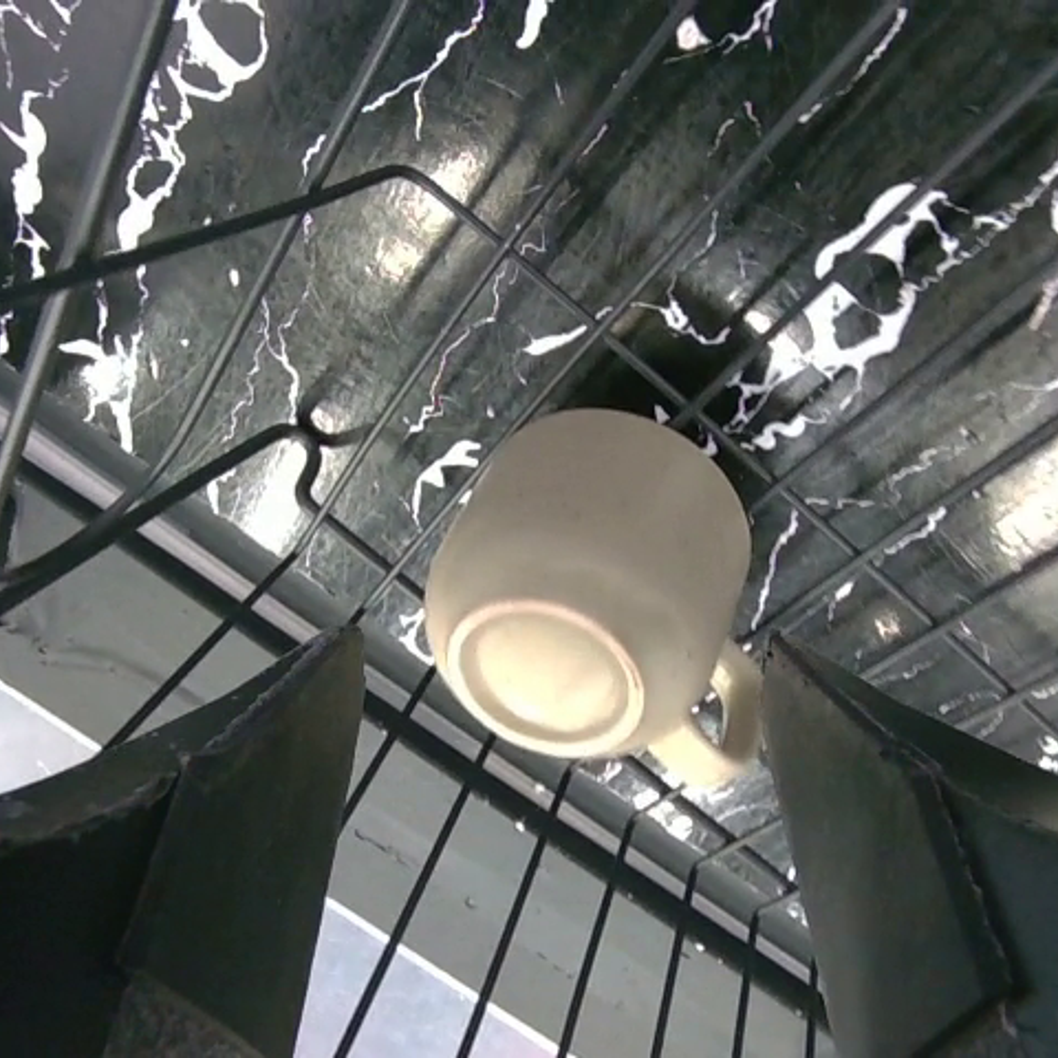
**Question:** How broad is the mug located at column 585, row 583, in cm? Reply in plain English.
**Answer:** A grasp on the mug located at column 585, row 583 requires a jaw opening of about 6.3 centimetres.

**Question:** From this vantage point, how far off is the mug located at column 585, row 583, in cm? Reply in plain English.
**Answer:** Measured from the camera, the mug located at column 585, row 583 is 15.6 centimetres away.

